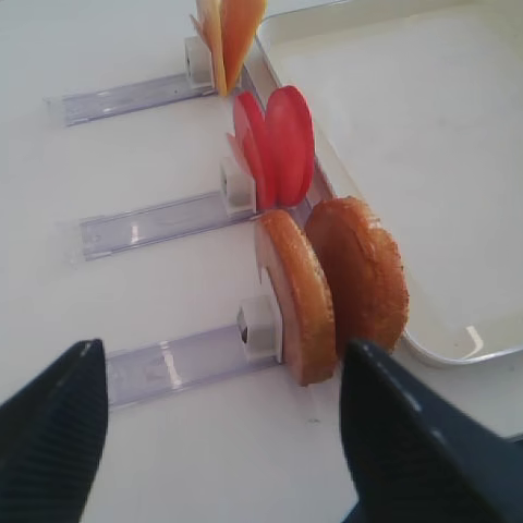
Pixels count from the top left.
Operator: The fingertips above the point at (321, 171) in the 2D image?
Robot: no
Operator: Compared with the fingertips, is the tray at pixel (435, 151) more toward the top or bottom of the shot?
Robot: top
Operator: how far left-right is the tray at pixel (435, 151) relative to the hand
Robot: right: 17.1 cm
